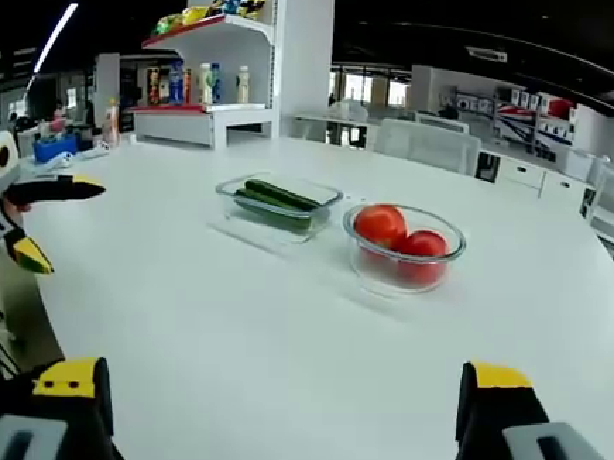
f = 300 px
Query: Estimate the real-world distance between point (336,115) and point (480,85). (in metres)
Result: Estimated: 5.286 m.
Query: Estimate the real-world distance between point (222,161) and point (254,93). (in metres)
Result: Estimated: 0.542 m.
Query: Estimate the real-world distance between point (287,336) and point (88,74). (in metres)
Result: Estimated: 7.948 m.
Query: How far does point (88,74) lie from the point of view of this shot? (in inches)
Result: It's roughly 195.0 in from the lens.
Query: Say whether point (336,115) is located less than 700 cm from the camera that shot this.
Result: yes
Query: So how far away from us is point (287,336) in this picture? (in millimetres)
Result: I'd say 284 mm.
